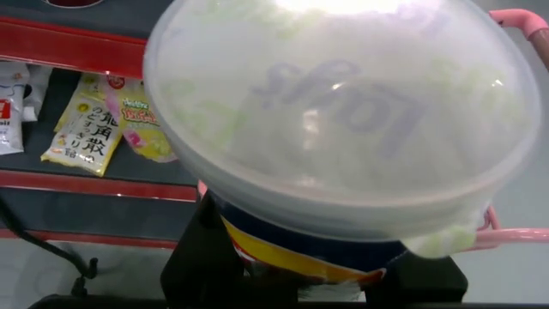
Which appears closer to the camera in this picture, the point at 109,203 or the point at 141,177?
the point at 141,177

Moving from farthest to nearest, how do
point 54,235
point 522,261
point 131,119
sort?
1. point 522,261
2. point 54,235
3. point 131,119

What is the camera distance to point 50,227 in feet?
2.949

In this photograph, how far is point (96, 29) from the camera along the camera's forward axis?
26.2 cm

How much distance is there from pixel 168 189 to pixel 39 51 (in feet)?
1.329

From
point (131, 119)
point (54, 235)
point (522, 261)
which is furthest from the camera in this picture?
point (522, 261)

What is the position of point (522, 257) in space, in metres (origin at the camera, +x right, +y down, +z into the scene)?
(1.082, 0.433, 1.238)

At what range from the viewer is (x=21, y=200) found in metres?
0.913

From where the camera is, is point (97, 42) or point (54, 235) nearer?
point (97, 42)

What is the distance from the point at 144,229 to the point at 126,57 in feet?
2.624

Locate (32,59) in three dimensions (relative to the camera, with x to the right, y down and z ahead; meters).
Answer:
(-0.234, -0.095, 0.273)

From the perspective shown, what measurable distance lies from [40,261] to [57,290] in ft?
0.375

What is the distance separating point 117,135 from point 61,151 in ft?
0.361

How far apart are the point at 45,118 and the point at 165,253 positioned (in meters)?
0.590

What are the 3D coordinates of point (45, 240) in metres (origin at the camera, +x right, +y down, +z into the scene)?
(-0.740, 0.269, 0.913)

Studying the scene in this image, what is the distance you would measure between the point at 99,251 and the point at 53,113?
0.546m

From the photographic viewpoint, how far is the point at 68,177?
0.598 metres

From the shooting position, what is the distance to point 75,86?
2.242ft

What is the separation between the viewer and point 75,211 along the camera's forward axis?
926 millimetres

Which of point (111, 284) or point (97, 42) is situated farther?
point (111, 284)

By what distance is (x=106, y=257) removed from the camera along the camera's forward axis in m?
0.971

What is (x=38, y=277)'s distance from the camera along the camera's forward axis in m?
0.921

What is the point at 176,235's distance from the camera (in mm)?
949
